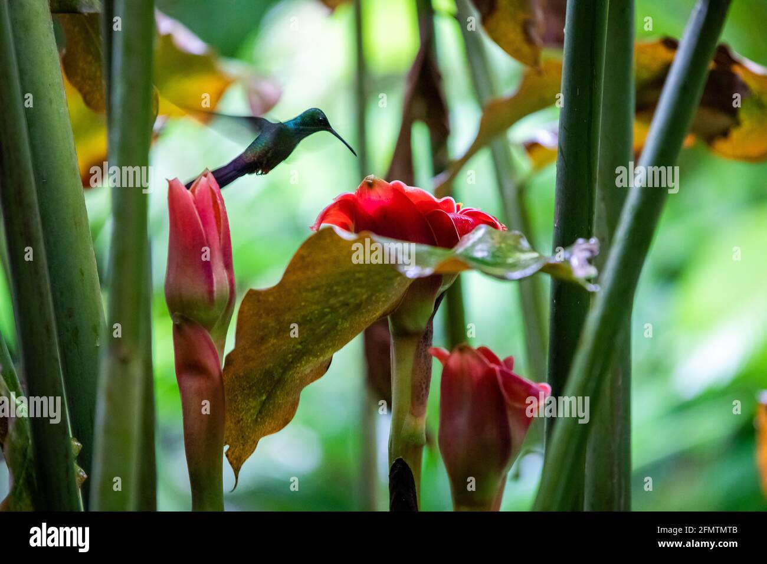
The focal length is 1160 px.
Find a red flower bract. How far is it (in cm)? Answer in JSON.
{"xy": [403, 214], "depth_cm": 59.8}
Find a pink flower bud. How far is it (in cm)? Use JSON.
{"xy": [200, 258], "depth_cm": 57.7}
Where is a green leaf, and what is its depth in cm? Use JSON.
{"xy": [343, 311], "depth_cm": 57.8}
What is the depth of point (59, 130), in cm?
61.2
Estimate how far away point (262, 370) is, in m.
0.599
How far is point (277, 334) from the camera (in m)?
0.591
